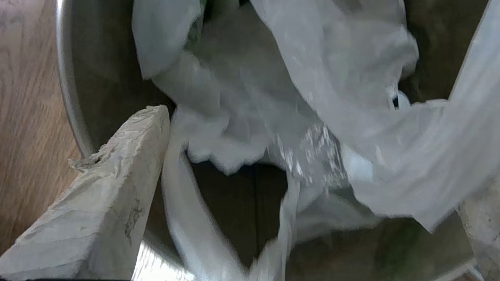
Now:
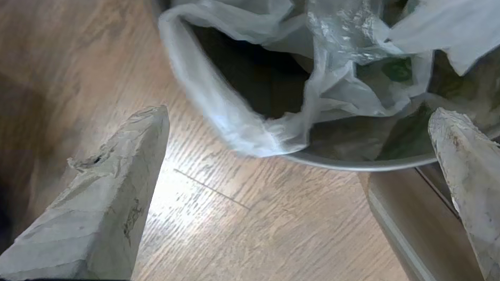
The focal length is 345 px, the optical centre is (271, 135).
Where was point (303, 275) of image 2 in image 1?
out of view
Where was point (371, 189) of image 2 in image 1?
hidden
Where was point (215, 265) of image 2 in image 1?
out of view
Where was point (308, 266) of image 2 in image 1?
out of view
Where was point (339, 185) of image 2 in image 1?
hidden
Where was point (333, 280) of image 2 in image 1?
out of view
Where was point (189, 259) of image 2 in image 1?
out of view
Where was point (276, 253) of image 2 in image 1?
out of view
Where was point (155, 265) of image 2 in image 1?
out of view
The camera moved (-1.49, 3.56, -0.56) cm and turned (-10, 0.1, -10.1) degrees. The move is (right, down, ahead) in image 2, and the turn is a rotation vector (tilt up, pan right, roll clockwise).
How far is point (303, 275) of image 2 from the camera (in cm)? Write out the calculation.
Match in image 1: out of view, so can't triangulate
Depth by eye ≈ 57.9 cm
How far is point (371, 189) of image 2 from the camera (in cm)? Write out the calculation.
Match in image 1: hidden, so can't triangulate
Depth by eye ≈ 50.7 cm
